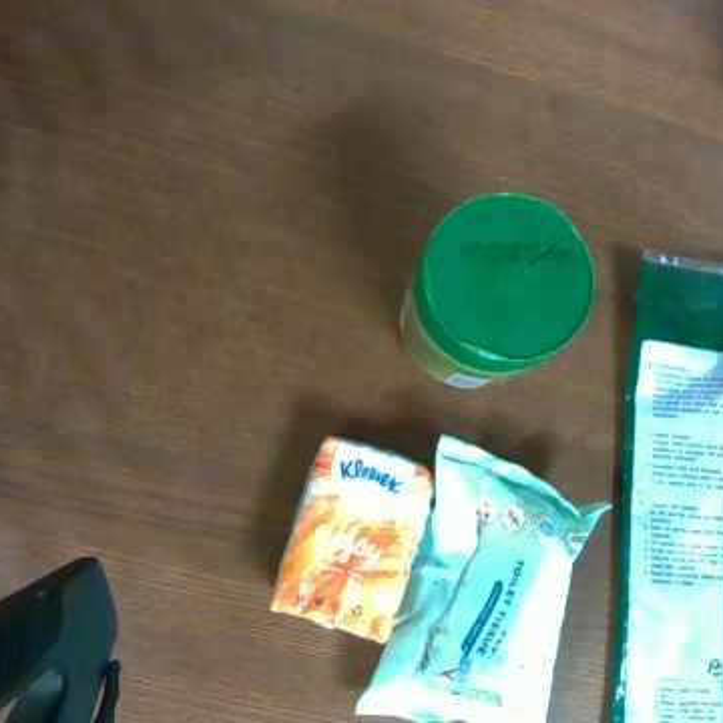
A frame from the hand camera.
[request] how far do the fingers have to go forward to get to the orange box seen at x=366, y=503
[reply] For the fingertips to be even with the orange box seen at x=366, y=503, the arm must advance 0.151 meters.
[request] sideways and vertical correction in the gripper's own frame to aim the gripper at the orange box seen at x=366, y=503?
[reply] In the gripper's frame, pointing the fingers straight at the orange box seen at x=366, y=503 calls for a shift of 0.033 meters left and 0.103 meters down.
